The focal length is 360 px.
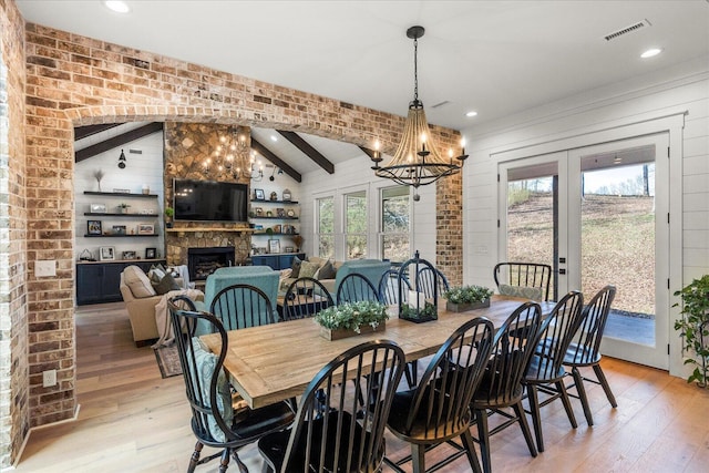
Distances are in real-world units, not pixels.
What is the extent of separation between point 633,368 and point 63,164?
5356 millimetres

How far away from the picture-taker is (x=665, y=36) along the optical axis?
290 centimetres

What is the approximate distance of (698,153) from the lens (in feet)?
10.8

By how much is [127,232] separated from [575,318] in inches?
329

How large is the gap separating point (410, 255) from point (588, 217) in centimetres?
294

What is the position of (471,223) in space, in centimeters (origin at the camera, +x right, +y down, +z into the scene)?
(172, -20, 535)

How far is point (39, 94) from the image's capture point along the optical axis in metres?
2.63

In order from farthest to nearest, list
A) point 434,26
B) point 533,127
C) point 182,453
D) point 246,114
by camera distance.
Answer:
point 533,127
point 246,114
point 434,26
point 182,453

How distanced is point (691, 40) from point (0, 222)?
508 centimetres

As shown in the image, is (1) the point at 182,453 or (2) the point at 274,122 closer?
(1) the point at 182,453

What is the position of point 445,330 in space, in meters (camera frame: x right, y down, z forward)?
(0.59, 0.61, 2.34)

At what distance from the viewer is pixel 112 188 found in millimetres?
7750

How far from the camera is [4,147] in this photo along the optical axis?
2105 mm

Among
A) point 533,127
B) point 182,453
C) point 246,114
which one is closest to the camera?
point 182,453

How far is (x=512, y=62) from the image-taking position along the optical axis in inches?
132

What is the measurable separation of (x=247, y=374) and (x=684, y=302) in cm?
391

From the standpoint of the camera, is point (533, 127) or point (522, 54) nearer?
point (522, 54)

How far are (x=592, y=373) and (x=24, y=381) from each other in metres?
4.64

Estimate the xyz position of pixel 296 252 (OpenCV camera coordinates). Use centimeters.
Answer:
(-159, 42, 998)

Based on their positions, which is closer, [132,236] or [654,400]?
[654,400]

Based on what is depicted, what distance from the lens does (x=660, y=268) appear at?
3.56 meters

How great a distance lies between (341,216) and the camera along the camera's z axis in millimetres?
8469

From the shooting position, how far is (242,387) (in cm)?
154
